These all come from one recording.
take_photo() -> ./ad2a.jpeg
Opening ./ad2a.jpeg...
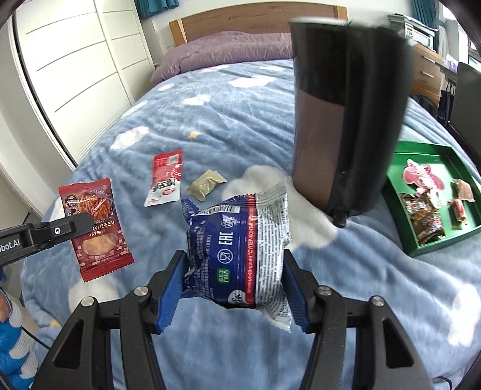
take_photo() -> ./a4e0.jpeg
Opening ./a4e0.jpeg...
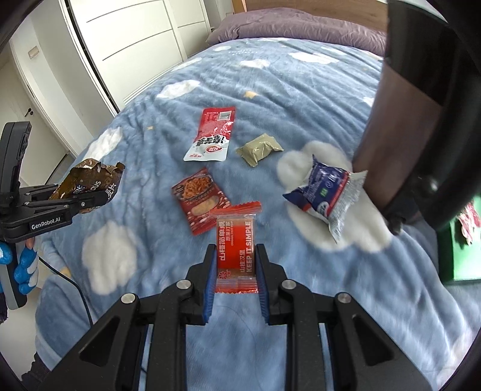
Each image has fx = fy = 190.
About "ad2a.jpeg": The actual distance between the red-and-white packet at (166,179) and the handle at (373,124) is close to 32.3 centimetres.
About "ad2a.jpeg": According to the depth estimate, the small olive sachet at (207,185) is 29.0 centimetres from the camera.
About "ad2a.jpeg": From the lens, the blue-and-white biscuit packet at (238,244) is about 9.4 centimetres away.
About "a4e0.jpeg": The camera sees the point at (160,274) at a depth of 19.1 centimetres.
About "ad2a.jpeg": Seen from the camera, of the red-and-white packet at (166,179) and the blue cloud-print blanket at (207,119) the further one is the blue cloud-print blanket.
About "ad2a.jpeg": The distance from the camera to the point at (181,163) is 35.1 centimetres.
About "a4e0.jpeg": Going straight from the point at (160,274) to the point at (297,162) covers 21.9 centimetres.
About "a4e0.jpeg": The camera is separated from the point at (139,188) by 26.6 centimetres.
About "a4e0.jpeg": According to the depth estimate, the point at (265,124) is 27.3 centimetres from the camera.
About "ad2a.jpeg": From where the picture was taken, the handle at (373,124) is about 9.2 centimetres away.
